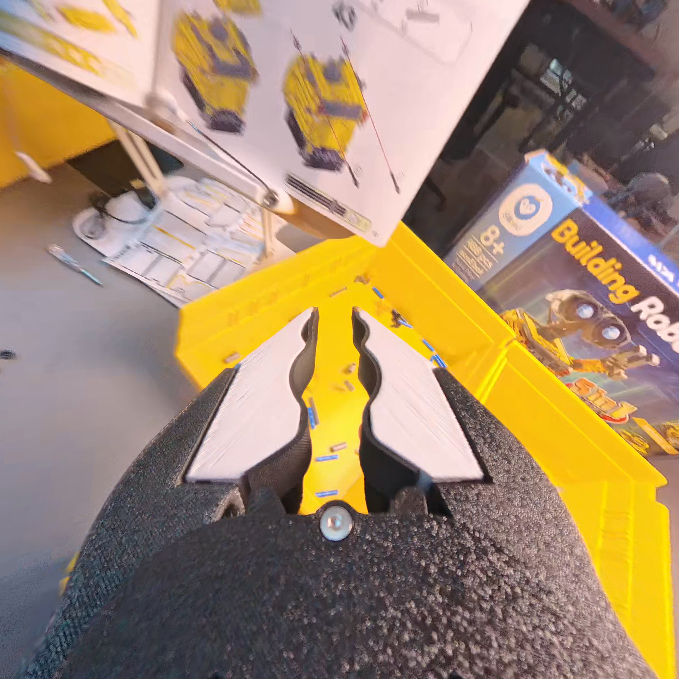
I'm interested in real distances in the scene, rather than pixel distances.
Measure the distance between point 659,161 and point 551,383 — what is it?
6.540 ft

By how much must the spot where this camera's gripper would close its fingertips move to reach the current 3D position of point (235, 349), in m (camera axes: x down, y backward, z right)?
(0.025, -0.150, -0.111)

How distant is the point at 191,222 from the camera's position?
1.138 ft

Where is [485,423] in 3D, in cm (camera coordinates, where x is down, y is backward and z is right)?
(2.2, -7.6, 3.9)

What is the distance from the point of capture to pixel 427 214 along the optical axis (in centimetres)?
194.0

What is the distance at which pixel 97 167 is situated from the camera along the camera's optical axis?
0.360m

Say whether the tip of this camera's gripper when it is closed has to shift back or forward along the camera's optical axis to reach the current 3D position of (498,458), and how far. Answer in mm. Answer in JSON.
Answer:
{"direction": "back", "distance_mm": 86}

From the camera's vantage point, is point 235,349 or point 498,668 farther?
point 235,349

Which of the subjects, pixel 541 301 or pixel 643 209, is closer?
pixel 541 301

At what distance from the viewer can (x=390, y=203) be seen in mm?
197

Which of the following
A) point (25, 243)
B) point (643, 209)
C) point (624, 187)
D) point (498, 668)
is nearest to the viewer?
point (498, 668)

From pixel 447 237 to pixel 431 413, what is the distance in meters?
2.101

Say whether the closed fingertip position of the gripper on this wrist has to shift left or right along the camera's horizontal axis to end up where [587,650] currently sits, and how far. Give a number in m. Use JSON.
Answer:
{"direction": "right", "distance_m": 0.034}

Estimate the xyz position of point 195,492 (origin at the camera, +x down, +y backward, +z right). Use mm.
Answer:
(32, -60, -30)

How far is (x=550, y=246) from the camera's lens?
28.2cm

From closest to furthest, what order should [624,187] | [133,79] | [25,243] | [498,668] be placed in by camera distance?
[498,668], [133,79], [25,243], [624,187]

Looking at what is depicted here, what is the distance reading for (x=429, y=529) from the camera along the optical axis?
0.051 m

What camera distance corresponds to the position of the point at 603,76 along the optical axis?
3.174 ft

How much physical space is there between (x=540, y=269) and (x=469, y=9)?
0.748 feet

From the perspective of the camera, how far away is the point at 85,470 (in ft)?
0.738

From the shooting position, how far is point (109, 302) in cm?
29.1

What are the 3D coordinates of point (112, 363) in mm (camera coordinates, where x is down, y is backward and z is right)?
(23, -267, -212)

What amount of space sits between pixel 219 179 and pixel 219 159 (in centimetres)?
1.2

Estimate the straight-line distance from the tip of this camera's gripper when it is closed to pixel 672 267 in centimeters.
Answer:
32.3

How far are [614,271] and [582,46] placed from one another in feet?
4.112

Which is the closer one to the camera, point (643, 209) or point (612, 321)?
point (612, 321)

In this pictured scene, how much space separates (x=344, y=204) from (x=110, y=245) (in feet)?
0.914
